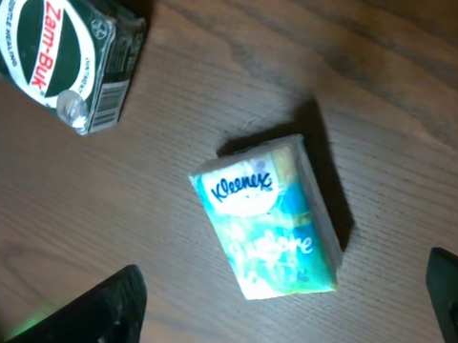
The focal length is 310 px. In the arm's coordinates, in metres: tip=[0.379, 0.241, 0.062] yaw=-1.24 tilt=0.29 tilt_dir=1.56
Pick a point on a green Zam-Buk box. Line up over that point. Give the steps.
Green Zam-Buk box: at (64, 57)
Spot straight below the gripper: (302, 221)
Gap right in the image ≈ -0.115 m
Gap up in the image ≈ 0.067 m
Image right, in the arm's axes = (cos(yaw), sin(yaw)) = (cos(-1.24), sin(-1.24)) = (0.325, -0.946)
Image up, in the arm's axes = (-sin(yaw), cos(yaw)) = (0.946, 0.325)
Move = gap right × image right + gap up × image up = -0.115 × (0.325, -0.946) + 0.067 × (0.946, 0.325) = (0.026, 0.131) m
New position = tip + move = (0.379, 0.241) + (0.026, 0.131) = (0.405, 0.372) m
Length of the move = √(0.026² + 0.131²) = 0.134 m
Lined up before the move (within 0.02 m)? 0.134 ≥ 0.02, so no
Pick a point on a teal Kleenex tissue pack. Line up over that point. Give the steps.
Teal Kleenex tissue pack: at (266, 218)
Spot straight below the gripper: (302, 221)
Gap right in the image ≈ -0.015 m
Gap up in the image ≈ 0.000 m
Image right, in the arm's axes = (cos(yaw), sin(yaw)) = (cos(-1.24), sin(-1.24)) = (0.325, -0.946)
Image up, in the arm's axes = (-sin(yaw), cos(yaw)) = (0.946, 0.325)
Move = gap right × image right + gap up × image up = -0.015 × (0.325, -0.946) + 0.000 × (0.946, 0.325) = (-0.005, 0.014) m
New position = tip + move = (0.379, 0.241) + (-0.005, 0.014) = (0.374, 0.255) m
Length of the move = √((-0.005)² + 0.014²) = 0.015 m
Lined up before the move (within 0.02 m)? 0.015 < 0.02, so yes
